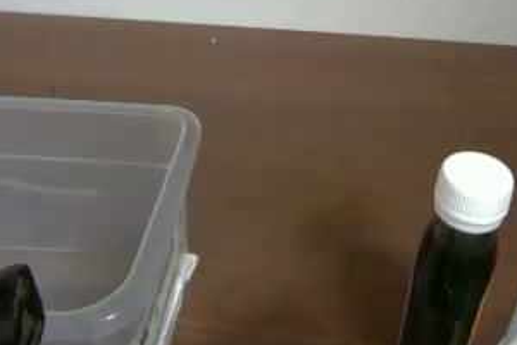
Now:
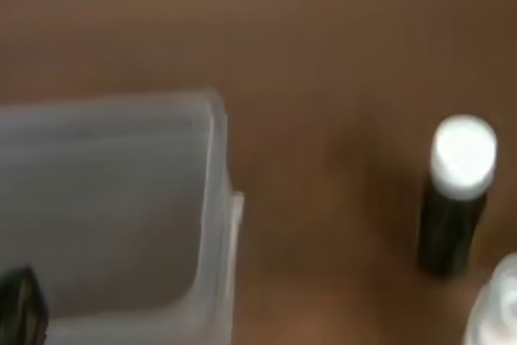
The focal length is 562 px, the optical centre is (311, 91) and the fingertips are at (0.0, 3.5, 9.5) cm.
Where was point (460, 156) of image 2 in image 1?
[470, 181]
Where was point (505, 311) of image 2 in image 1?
out of view
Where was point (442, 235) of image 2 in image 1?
[438, 303]
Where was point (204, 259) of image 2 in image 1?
[143, 257]
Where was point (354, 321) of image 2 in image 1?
out of view
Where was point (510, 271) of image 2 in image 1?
out of view
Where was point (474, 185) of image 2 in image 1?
[487, 219]
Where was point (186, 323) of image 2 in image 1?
[103, 317]
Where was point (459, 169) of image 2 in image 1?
[470, 195]
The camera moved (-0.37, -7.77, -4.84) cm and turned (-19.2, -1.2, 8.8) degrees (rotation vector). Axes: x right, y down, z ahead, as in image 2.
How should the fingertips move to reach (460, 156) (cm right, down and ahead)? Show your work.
In image 1: (470, 181)
Lens distortion: small
With the camera's turn undone = (470, 181) rotated by (19.2, 1.2, -8.8) degrees = (482, -35)
Parallax in y = -35 - 156 = -191 px
Pixels from centre = -35 - 91 = -126 px
Depth = (focal length * move down - pixels from centre * move ahead) / parallax = (562 * (-7.77) - (-126) * (-4.84)) / (-191) = (-4366.74 - 609.84) / (-191) = -4976.58 / (-191) = 26.1 cm
Right of the camera = (x - centre x) * depth / focal length = (460 - 311) * 26.1 / 562 = 6.9 cm
Down from the camera = (y - centre y) * depth / focal length = (156 - 91) * 26.1 / 562 = 3.0 cm
Offset = (right, down, depth) - fingertips = (6.9, 3.0, 26.1) - (0.0, 3.5, 9.5) = (6.9, -0.5, 16.6) cm
Would the fingertips close on that exact spot? no
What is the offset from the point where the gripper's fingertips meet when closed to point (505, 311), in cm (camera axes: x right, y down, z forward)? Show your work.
In image 1: out of view, so can't triangulate
Depth by eye ~ 19.5 cm
Right of the camera = (x - centre x) * depth / focal length = (505 - 311) * 19.5 / 562 = 6.7 cm
Down from the camera = (y - centre y) * depth / focal length = (311 - 91) * 19.5 / 562 = 7.6 cm
Offset = (right, down, depth) - fingertips = (6.7, 7.6, 19.5) - (0.0, 3.5, 9.5) = (6.7, 4.1, 10.0) cm
Would the fingertips close on that exact spot? no
